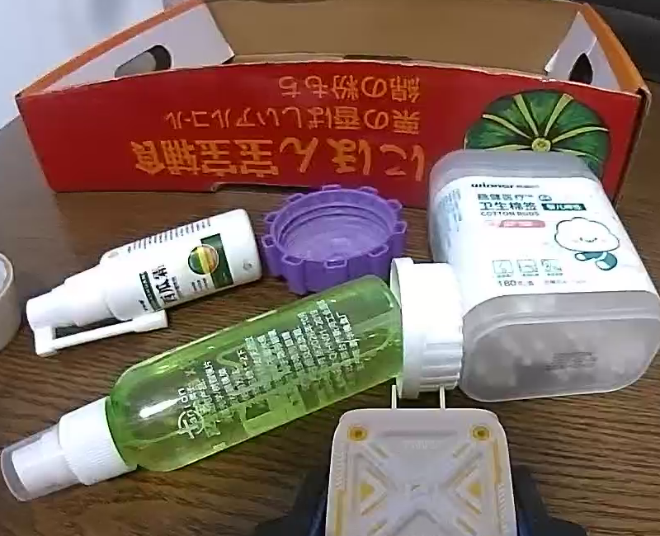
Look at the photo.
1. Which is nearest the camera out of the spot at pixel [322, 336] and the spot at pixel [578, 119]? Answer in JSON.
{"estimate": "spot at pixel [322, 336]"}
2. Checking: how far is the spot at pixel [613, 329] from the spot at pixel [82, 453], in centimeters? Answer in JSON.
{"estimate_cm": 15.1}
3. Which of these two is further from the camera: the spot at pixel [495, 182], the spot at pixel [613, 329]? Answer in JSON.
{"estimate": "spot at pixel [495, 182]"}
4. is the spot at pixel [360, 474] behind the spot at pixel [82, 453] depth-wise
Answer in JSON.
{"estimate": false}
5. How far does the camera sit from the spot at pixel [479, 81], in centimeters? Answer in JSON.
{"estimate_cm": 17.6}
6. Estimate the true distance between the spot at pixel [360, 474] and the spot at pixel [578, 119]. Use centimeters. Answer in JSON.
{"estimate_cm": 15.3}
